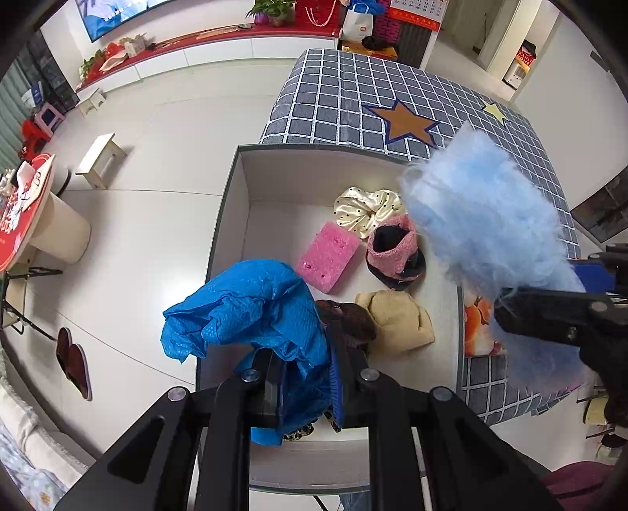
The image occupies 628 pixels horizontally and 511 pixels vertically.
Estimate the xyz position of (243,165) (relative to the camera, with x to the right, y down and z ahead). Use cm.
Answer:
(-6.3, -10.1, 21.7)

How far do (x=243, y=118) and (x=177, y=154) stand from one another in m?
0.397

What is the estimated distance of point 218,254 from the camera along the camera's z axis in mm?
177

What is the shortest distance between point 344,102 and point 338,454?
1.678 ft

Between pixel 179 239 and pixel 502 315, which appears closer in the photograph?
pixel 502 315

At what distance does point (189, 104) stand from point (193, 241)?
1.002 metres

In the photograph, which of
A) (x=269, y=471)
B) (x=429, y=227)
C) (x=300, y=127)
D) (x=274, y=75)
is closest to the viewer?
(x=429, y=227)

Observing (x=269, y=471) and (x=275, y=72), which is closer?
(x=269, y=471)

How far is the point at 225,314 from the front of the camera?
82 mm

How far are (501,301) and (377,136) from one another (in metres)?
0.356

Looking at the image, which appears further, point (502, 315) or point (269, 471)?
point (269, 471)

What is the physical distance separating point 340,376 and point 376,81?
0.564 m

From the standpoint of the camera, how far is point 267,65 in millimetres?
1238

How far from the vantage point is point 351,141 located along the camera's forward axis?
329 millimetres

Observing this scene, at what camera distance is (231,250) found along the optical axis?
217 millimetres

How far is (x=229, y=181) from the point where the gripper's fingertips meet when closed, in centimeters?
13.6

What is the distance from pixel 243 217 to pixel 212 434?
0.764ft

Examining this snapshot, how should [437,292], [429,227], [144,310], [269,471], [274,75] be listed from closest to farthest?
[429,227] < [269,471] < [437,292] < [144,310] < [274,75]

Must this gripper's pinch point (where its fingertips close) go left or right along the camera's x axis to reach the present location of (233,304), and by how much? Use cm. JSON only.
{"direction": "left", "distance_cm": 2.7}

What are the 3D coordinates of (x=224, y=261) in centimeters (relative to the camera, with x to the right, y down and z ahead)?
(-7.1, -0.6, 19.5)

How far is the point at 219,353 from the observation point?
18.2cm

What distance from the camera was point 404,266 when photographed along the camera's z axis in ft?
0.693

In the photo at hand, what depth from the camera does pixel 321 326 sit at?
0.100m

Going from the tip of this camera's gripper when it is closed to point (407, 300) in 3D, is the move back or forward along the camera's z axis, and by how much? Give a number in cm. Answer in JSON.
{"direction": "forward", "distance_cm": 8.5}

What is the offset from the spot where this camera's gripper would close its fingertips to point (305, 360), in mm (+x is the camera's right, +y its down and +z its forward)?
(-1, 1, -42)

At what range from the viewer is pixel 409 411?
0.211ft

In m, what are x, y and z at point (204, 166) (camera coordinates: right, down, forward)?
(-0.484, -0.473, 0.978)
